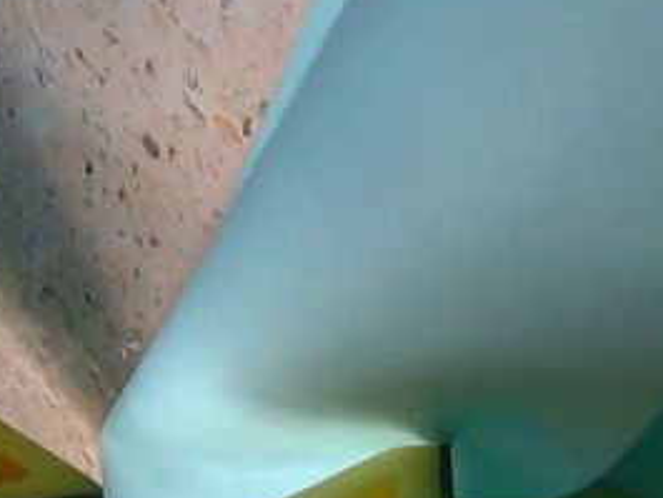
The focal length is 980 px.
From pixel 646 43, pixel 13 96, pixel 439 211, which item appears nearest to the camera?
pixel 646 43

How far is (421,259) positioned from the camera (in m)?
0.081

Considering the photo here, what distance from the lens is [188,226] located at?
0.409ft

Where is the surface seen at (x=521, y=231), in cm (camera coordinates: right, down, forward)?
(1.4, -0.1, 7.1)

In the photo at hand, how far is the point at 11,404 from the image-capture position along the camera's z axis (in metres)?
0.250

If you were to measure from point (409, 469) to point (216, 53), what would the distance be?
4.6 centimetres

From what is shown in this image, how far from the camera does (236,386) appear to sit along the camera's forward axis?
0.116m

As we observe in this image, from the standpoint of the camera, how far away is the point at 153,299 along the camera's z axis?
145 millimetres

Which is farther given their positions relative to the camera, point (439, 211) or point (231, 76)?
point (231, 76)

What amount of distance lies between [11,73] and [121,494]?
6.8 cm

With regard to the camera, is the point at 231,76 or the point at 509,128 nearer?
the point at 509,128

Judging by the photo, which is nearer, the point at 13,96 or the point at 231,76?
the point at 231,76

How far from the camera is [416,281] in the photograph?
0.271 ft

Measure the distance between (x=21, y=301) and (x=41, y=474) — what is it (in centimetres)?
5.2

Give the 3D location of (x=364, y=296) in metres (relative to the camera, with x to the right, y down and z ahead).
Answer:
(0.003, 0.004, 0.089)

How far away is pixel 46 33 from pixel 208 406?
2.19 inches

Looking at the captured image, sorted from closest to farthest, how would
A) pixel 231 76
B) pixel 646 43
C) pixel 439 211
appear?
1. pixel 646 43
2. pixel 439 211
3. pixel 231 76

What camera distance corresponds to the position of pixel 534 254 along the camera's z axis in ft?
0.232

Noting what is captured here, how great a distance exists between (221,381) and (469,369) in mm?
43

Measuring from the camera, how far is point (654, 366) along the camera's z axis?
6.8cm

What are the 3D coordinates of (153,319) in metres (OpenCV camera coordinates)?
(-0.025, 0.010, 0.149)

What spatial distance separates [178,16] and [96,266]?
0.065 meters

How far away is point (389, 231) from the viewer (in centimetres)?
8.2
